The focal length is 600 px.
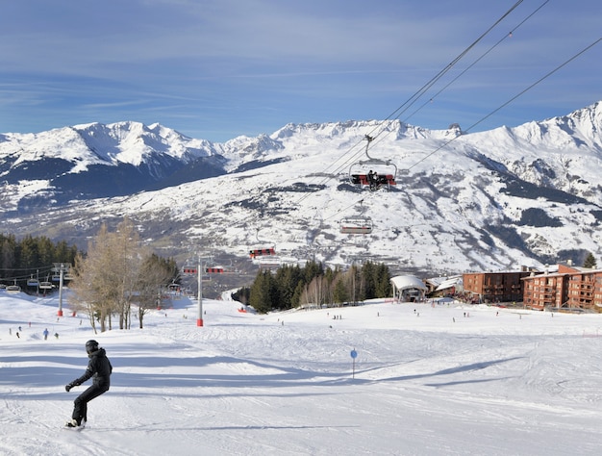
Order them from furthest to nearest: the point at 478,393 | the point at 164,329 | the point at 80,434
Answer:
the point at 164,329 → the point at 478,393 → the point at 80,434

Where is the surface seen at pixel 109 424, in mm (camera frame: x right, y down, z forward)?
(-3810, 3905, 11984)

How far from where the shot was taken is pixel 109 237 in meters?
51.2

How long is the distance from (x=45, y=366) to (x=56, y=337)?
28.4 meters

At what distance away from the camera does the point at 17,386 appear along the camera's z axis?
17.0 meters

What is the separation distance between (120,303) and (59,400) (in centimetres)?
3514

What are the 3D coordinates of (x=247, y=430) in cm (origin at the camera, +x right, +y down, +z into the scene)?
(-108, 409, 1220)

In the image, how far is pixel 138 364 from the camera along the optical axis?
23.0 metres

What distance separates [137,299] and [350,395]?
3642 cm

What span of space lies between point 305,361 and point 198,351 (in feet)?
16.6

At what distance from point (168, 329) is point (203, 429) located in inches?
1114

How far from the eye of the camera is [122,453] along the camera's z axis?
9867 mm

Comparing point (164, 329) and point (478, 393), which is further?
point (164, 329)

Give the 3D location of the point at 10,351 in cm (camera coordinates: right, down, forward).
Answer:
(-1286, 546, 2667)

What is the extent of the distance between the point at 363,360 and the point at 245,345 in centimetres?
638

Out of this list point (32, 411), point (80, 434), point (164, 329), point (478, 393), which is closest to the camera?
point (80, 434)

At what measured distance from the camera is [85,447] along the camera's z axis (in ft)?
33.0

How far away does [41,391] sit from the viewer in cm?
1627

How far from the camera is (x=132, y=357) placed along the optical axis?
24781 millimetres

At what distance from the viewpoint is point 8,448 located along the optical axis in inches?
388

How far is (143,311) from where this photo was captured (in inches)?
2137

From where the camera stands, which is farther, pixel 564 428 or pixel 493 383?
pixel 493 383

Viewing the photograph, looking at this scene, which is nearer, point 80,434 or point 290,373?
point 80,434
